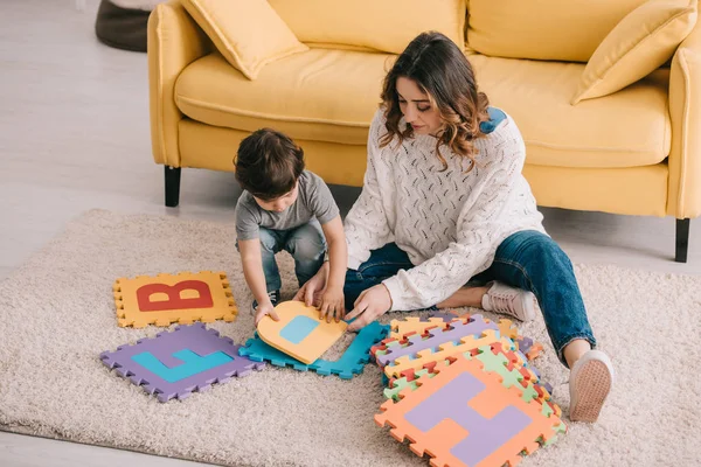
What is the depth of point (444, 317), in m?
2.43
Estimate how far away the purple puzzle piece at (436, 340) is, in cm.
226.2
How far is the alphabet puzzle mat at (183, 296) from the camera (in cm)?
250.4
